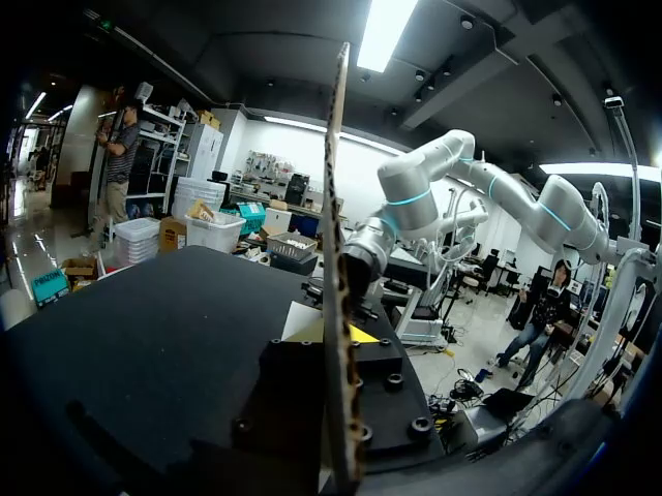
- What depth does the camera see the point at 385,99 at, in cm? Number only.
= 359.0
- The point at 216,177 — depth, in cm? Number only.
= 328.1
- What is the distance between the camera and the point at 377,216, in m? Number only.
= 0.476
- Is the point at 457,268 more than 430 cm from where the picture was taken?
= No.
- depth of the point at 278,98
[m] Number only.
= 3.959
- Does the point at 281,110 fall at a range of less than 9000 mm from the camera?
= Yes.
